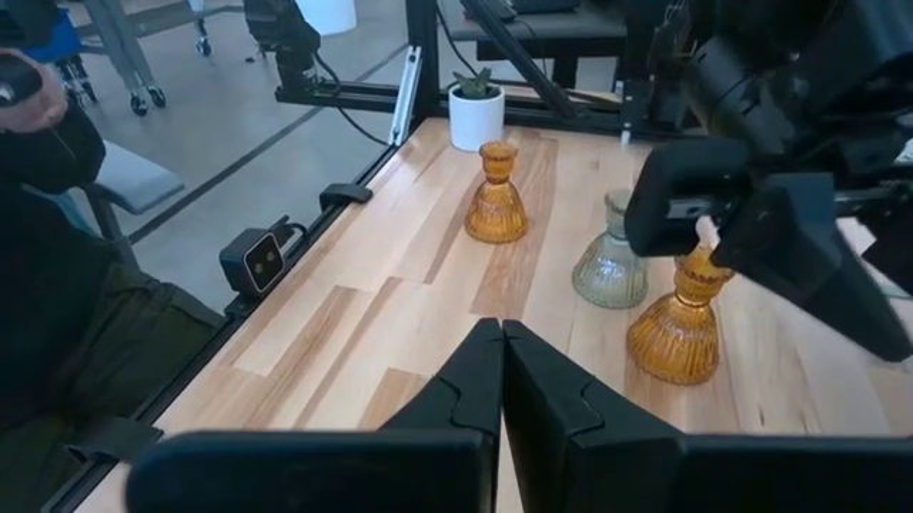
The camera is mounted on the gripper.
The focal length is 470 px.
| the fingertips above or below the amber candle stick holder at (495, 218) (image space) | below |
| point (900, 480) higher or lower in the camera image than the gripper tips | lower |
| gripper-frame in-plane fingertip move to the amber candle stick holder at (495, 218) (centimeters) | 2.8 to the right, 7.2 down |
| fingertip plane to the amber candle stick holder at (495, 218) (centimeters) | 36.2 |
